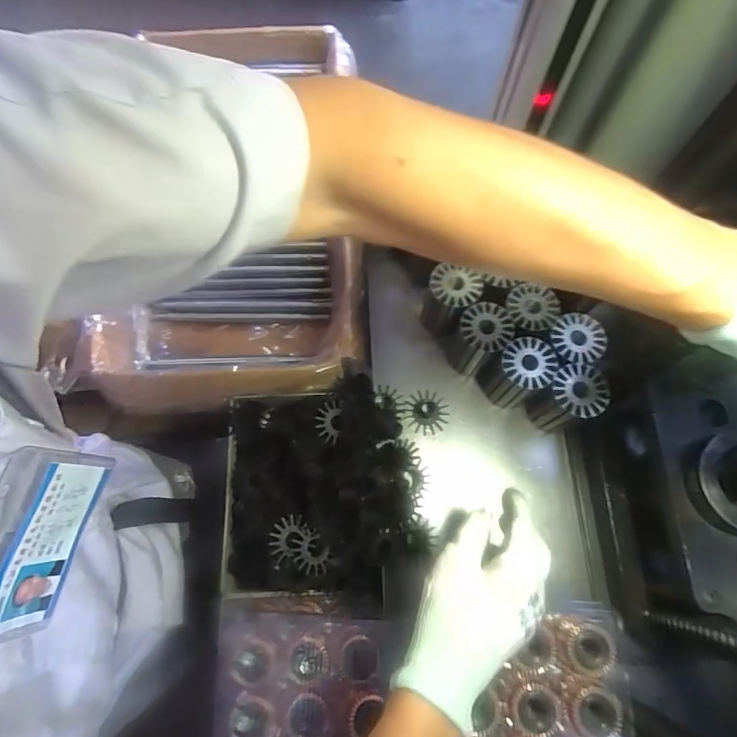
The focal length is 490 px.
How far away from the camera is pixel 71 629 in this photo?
30.1 centimetres

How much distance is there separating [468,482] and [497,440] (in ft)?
0.19

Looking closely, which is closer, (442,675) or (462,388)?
(442,675)

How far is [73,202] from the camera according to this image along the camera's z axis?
171 mm

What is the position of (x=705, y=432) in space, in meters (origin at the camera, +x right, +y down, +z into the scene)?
(0.285, 0.054, 0.415)

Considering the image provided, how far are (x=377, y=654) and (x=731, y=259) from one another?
0.40 metres

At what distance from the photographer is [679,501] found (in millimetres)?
404

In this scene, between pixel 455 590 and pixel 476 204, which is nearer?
pixel 476 204

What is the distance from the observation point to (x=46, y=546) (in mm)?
264

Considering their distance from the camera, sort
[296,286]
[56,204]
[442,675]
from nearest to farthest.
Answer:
[56,204], [442,675], [296,286]

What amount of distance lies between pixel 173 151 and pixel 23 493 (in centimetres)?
18.2

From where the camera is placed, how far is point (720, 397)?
42.6cm

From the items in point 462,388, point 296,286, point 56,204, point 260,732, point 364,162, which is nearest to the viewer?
point 56,204

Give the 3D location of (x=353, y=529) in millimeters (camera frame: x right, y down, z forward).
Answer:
(-15, 160, 487)

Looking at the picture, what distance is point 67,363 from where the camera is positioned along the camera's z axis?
560mm

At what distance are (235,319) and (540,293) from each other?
0.40 metres

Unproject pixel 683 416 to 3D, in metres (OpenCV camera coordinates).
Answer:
(0.271, 0.041, 0.421)

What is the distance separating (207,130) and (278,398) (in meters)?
0.41

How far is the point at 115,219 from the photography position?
177 millimetres

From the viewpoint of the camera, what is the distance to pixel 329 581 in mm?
490

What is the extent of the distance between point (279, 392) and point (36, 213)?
40.3 centimetres

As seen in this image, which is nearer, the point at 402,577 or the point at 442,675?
the point at 442,675

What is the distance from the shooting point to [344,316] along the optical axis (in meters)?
0.56
